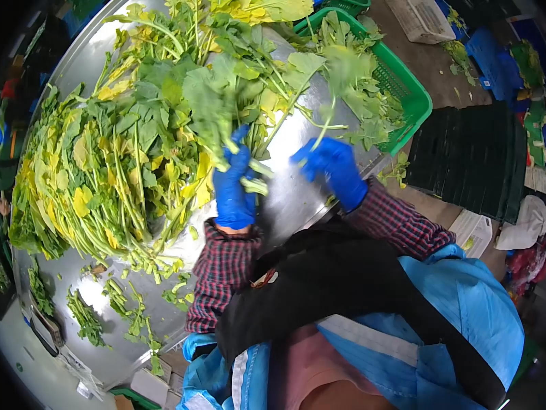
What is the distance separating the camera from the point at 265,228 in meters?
0.522

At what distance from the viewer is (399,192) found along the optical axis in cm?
132.8

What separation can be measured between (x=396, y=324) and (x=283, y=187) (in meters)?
0.391

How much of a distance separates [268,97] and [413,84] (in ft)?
2.033

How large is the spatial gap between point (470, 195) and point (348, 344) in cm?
110.1

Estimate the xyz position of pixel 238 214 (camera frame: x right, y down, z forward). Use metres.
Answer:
(-0.049, 0.013, 0.299)

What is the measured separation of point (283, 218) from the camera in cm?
51.4

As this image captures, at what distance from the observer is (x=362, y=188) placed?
0.302 m

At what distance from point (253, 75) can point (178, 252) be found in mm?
463

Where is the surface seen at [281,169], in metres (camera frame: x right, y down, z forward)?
(0.019, -0.082, 0.477)

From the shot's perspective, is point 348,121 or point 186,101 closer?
point 186,101

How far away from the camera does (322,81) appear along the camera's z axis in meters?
0.452

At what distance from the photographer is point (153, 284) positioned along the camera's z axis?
0.530 meters

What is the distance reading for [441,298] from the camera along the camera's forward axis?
129 mm

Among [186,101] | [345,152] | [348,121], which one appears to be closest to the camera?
[345,152]

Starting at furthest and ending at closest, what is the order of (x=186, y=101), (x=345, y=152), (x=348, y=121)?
(x=348, y=121) → (x=186, y=101) → (x=345, y=152)

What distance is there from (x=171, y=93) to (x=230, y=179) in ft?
0.807

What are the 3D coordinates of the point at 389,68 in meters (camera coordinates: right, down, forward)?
(0.464, -0.576, 0.636)

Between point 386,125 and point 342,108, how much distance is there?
0.409 meters

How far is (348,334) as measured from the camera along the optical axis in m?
0.134

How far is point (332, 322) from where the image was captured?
149 millimetres
